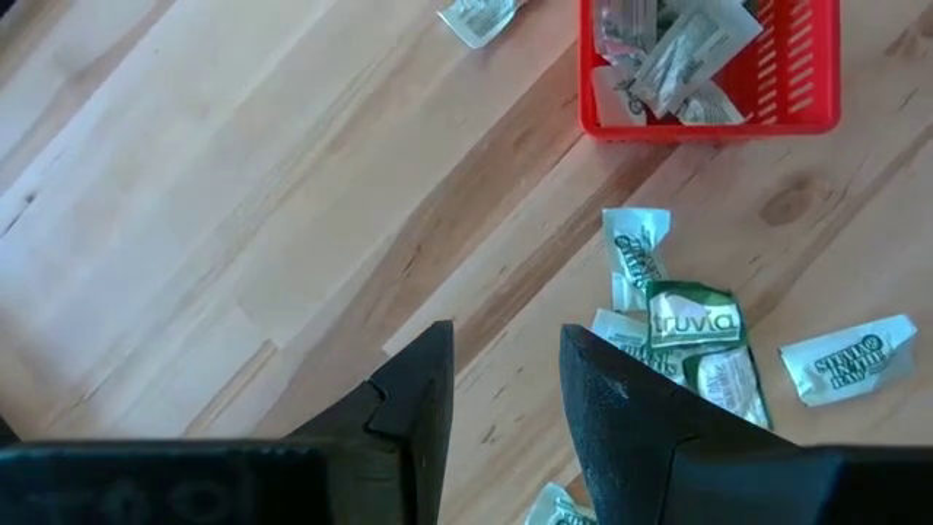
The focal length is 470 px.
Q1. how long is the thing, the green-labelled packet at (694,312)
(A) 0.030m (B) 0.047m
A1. (B) 0.047m

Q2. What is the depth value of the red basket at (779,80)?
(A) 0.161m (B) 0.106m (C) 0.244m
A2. (C) 0.244m

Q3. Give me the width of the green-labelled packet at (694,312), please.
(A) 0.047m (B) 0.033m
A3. (B) 0.033m

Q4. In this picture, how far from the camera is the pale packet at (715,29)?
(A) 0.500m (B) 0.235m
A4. (B) 0.235m

